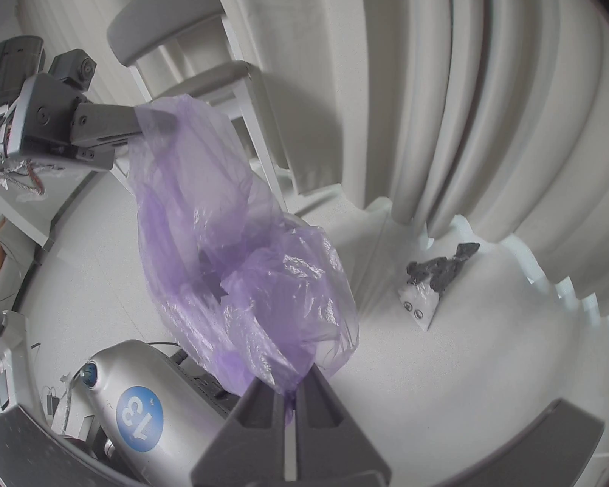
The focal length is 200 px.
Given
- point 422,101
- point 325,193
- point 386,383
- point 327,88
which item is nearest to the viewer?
point 422,101

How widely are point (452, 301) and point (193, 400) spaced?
1.870ft

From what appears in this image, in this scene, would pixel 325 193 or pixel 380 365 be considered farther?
pixel 325 193

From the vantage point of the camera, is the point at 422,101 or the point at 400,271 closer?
the point at 422,101

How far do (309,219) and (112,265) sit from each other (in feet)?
3.143

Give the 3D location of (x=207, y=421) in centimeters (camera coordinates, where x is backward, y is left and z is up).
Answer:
(-17.1, 11.9, -22.7)

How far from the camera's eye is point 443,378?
1.059 ft

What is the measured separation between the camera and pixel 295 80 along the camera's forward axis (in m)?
0.368

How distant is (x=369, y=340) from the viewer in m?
0.402

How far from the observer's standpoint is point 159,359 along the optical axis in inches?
9.09

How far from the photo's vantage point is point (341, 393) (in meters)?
0.348

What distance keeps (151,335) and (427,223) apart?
881 mm

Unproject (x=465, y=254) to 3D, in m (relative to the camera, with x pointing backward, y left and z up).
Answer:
(-0.306, -0.300, -0.016)

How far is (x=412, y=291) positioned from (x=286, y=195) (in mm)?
509

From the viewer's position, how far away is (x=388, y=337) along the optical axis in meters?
0.397

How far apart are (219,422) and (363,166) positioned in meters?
0.556

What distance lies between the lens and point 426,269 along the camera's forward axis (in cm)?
36.8

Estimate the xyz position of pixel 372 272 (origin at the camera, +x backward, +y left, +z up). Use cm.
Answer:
(-48.9, -17.6, -7.2)

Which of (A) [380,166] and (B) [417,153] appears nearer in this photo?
(B) [417,153]

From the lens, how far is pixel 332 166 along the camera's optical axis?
0.592 metres

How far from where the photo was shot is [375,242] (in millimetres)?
535

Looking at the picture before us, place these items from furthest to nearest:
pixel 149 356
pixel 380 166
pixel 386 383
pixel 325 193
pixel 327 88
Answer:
pixel 325 193
pixel 380 166
pixel 327 88
pixel 386 383
pixel 149 356

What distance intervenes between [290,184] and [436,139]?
514 millimetres
